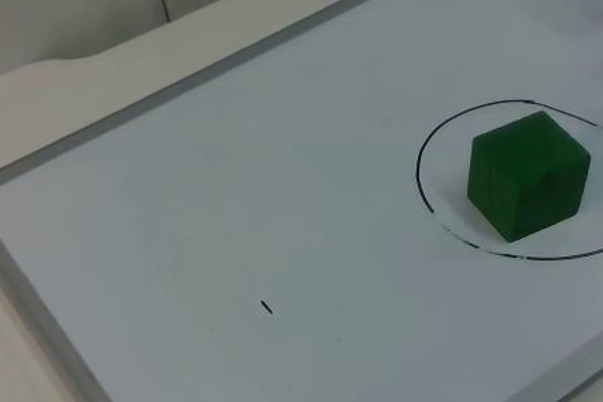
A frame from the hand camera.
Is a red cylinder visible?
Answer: no
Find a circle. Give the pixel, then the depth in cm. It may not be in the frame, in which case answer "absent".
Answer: (x=444, y=220), 53.6 cm
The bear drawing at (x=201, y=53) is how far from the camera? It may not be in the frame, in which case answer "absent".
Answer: absent
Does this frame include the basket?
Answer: no
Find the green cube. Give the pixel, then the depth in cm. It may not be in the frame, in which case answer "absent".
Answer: (x=526, y=176), 48.2 cm
